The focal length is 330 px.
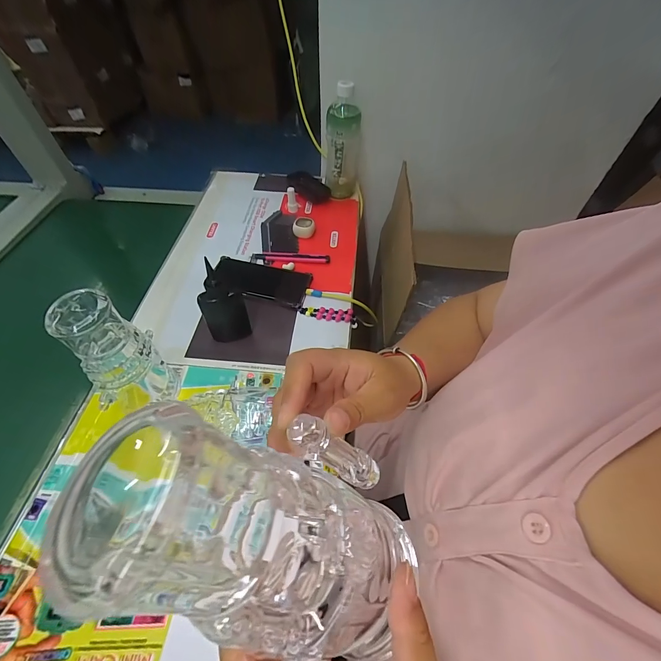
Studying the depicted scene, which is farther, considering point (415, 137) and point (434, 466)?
point (415, 137)

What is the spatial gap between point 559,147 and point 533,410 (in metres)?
0.762

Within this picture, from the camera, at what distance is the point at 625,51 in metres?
0.565

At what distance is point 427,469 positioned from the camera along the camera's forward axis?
0.855ft

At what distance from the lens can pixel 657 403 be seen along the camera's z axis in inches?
6.68

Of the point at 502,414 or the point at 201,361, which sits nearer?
the point at 502,414

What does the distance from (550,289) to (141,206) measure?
86.1 centimetres

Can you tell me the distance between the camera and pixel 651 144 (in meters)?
1.142

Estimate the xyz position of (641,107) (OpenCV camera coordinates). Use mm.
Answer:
(620, -444, 666)

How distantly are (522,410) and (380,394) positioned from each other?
93 mm

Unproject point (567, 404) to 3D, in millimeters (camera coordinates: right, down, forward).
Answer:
(143, 45, 202)

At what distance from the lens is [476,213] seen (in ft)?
2.806

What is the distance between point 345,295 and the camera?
0.554 m

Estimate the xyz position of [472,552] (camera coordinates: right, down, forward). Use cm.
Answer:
(9.0, 14.1, 21.2)

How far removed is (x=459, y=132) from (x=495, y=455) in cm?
71.1

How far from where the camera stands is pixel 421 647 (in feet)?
0.482

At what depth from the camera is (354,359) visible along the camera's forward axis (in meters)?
0.241

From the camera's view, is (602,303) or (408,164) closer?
(602,303)

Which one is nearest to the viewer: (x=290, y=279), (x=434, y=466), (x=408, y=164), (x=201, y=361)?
(x=434, y=466)

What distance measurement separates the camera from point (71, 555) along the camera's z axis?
84 millimetres

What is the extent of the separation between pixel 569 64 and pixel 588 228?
54.7 centimetres

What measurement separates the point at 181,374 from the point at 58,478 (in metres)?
0.170

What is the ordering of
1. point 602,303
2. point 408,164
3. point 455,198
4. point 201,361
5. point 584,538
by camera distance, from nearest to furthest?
point 584,538 → point 602,303 → point 201,361 → point 408,164 → point 455,198
